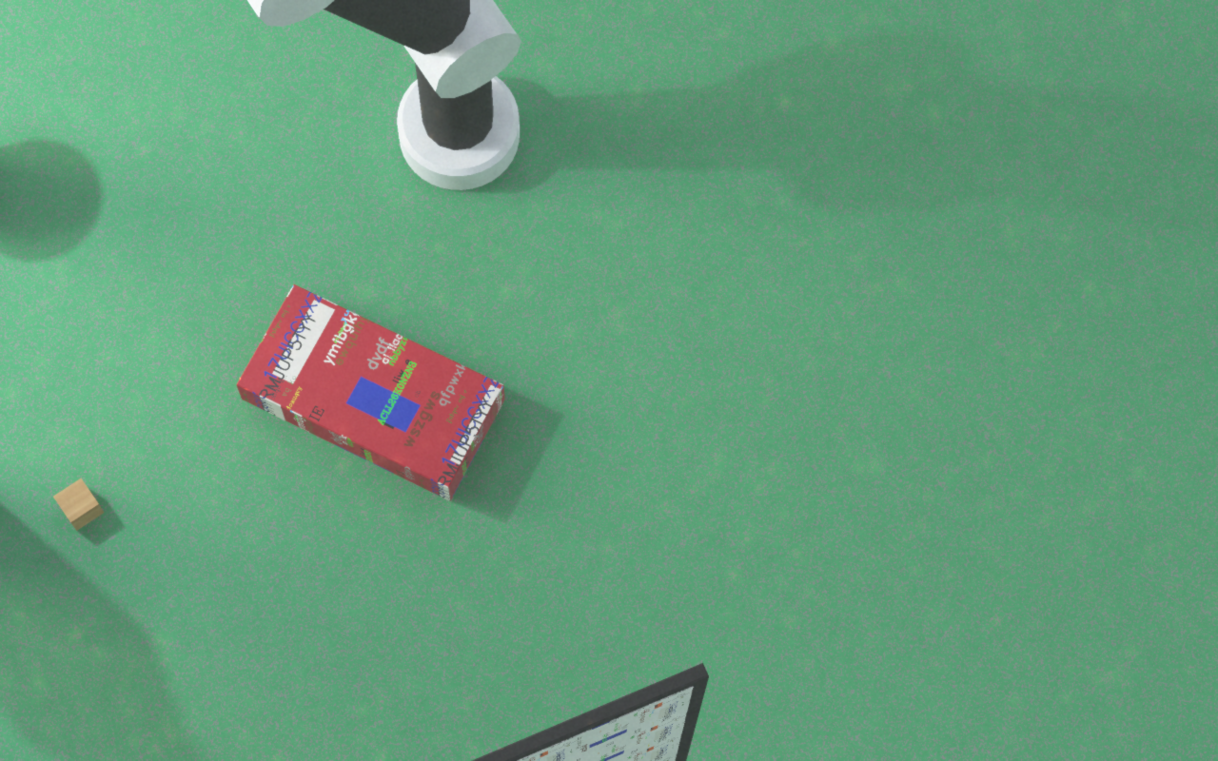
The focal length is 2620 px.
line length the box at <371, 392> to the cube at <78, 504> - 0.22 m
viewer distance to the box at <371, 392> - 1.86 m
viewer distance to the cube at <78, 504> - 1.84 m
the point at <396, 708> depth (from camera) - 1.82 m
depth of the point at <655, 706> - 1.39 m
